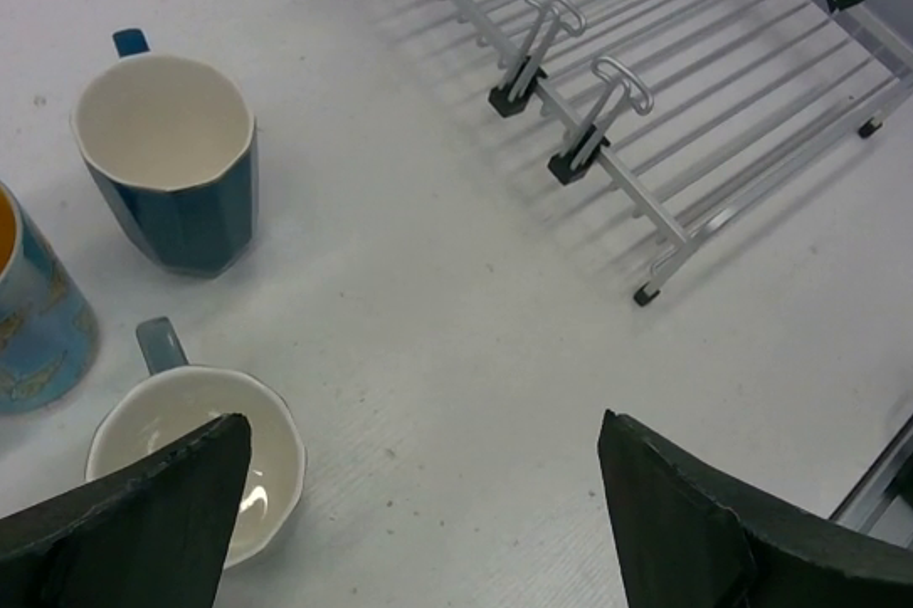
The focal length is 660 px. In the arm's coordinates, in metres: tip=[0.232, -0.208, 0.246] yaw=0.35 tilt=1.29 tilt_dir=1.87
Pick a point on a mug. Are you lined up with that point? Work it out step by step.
Mug: pixel (165, 130)
Spot straight below the gripper: (360, 575)
Offset right in the image ≈ -0.113 m
Offset up in the image ≈ 0.190 m
Image right, in the arm's axes = (cos(yaw), sin(yaw)) = (cos(0.35), sin(0.35)) = (0.939, 0.343)
Image up, in the arm's axes = (-sin(yaw), cos(yaw)) = (-0.343, 0.939)
Move = offset right × image right + offset up × image up = -0.113 × (0.939, 0.343) + 0.190 × (-0.343, 0.939) = (-0.171, 0.140) m
Target = tip + move = (0.232, -0.208) + (-0.171, 0.140) = (0.061, -0.068) m
Length of the move = √((-0.171)² + 0.140²) = 0.221 m
Lined up (within 0.02 m)? 0.221 ≥ 0.02, so no
